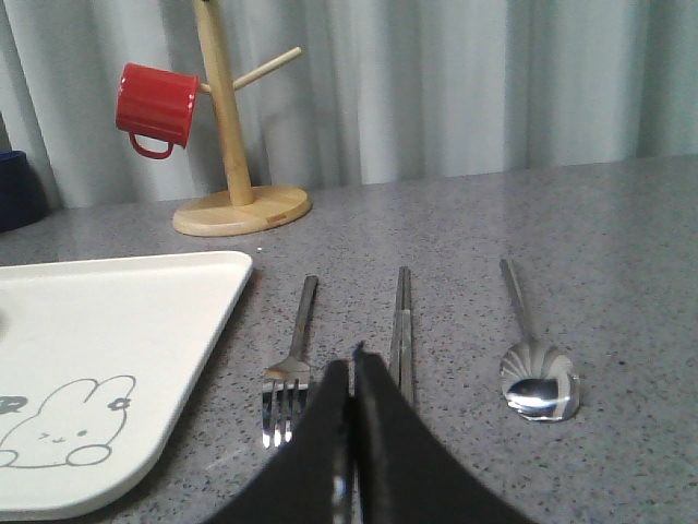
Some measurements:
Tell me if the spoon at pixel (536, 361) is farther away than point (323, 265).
no

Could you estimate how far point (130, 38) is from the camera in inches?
24.5 in

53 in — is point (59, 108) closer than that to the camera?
yes

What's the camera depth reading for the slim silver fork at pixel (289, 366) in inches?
11.1 in

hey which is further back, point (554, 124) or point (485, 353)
point (554, 124)

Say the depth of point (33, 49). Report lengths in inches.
24.6 in

